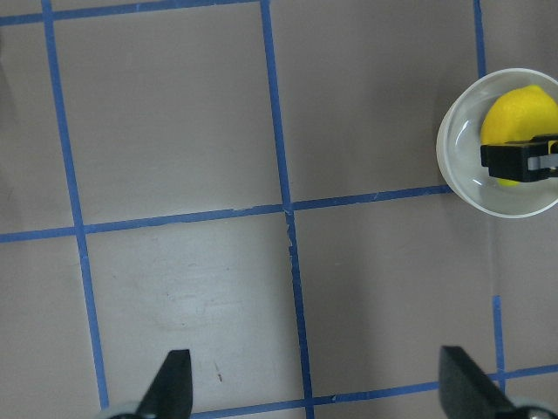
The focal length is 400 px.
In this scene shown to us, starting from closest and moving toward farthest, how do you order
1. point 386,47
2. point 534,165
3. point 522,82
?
point 534,165 < point 522,82 < point 386,47

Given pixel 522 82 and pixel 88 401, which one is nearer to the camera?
pixel 522 82

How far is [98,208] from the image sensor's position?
18.01 inches

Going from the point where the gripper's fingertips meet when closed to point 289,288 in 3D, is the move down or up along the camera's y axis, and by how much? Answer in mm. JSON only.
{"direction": "down", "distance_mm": 33}

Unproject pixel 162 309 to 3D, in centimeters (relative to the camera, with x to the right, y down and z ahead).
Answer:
(-13.8, 11.4, 47.0)

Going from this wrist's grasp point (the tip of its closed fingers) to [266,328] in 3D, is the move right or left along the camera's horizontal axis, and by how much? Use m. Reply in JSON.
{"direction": "left", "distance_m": 0.030}

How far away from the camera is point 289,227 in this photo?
1.542ft

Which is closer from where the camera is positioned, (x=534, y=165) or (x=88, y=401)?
(x=534, y=165)

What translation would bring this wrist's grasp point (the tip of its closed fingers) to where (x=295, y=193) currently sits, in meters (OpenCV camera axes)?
(0.004, -0.078, 0.307)

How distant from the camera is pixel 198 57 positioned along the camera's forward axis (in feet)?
1.48

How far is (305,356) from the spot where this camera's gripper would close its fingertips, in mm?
343

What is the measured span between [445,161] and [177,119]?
292 mm

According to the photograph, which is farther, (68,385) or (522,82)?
(68,385)

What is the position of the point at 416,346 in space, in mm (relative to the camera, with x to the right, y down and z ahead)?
(163, 163, 489)

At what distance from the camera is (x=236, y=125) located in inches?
18.01

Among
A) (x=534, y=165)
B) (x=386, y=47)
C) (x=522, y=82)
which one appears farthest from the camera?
(x=386, y=47)

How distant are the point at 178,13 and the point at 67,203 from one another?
0.24 m

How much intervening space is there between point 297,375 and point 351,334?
81 millimetres

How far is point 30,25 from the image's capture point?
1.442 feet

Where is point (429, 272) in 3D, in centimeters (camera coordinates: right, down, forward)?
(17.7, 7.4, 48.3)

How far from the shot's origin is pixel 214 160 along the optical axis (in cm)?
45.9

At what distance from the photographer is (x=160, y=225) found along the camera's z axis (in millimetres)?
462

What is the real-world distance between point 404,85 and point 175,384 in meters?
0.43

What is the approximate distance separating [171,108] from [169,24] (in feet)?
0.30

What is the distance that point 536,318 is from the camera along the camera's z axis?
1.622 feet

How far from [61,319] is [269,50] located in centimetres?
38.8

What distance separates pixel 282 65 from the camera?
17.92 inches
